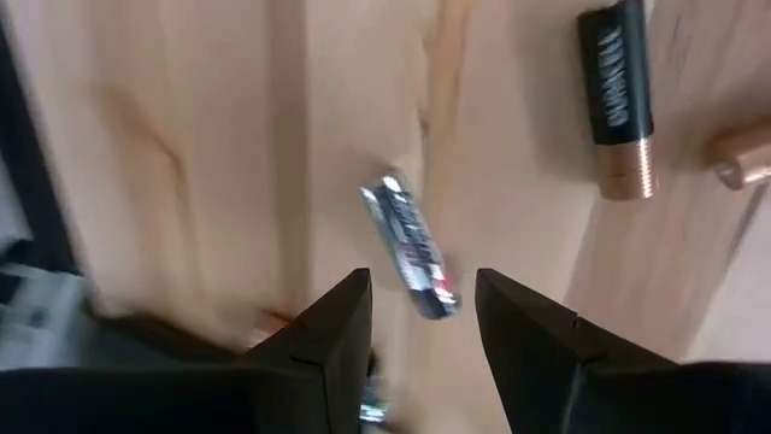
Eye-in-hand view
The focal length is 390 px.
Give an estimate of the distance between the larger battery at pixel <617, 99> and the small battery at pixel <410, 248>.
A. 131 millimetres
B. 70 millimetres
B
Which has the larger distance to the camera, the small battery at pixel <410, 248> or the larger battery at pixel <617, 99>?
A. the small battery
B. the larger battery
A
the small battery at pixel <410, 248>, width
14 millimetres.
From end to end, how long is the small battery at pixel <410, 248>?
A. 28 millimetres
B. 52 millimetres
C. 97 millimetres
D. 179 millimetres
B
